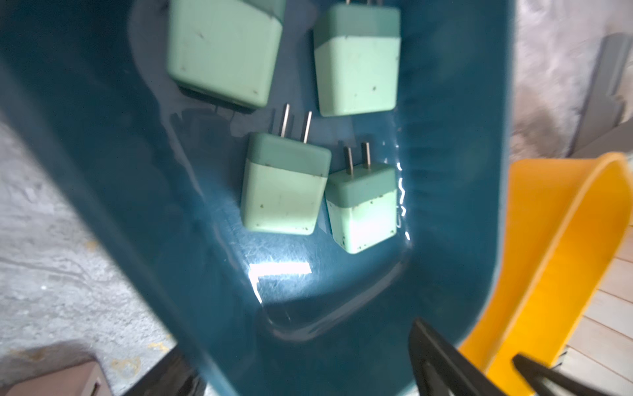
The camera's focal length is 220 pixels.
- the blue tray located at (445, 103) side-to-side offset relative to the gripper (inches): right by 3
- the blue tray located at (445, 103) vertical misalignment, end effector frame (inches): up by 3
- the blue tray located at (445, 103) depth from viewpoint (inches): 5
